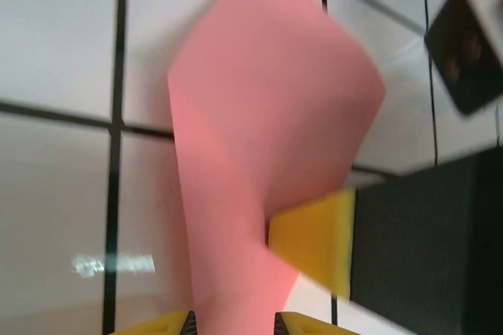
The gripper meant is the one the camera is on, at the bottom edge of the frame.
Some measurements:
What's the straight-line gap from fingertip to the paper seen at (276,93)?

Approx. 9.9 cm

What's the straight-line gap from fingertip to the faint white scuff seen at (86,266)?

Approx. 4.8 cm

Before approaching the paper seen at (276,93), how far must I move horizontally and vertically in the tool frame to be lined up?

1.8 cm to the right, 5.1 cm up

